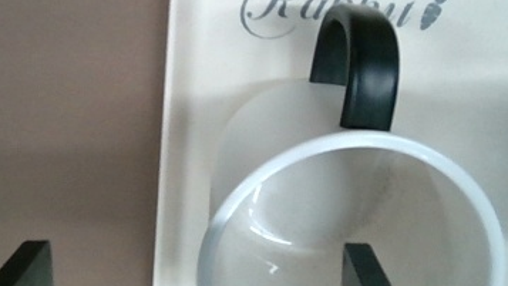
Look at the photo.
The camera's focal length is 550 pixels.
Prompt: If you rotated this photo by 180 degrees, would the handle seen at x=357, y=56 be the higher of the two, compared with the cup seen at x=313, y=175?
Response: No

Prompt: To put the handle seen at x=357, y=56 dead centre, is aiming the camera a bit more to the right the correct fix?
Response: Yes

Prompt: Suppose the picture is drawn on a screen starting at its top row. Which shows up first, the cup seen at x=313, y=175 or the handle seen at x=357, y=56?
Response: The handle

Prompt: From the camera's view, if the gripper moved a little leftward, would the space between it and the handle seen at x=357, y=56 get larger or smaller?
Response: Larger

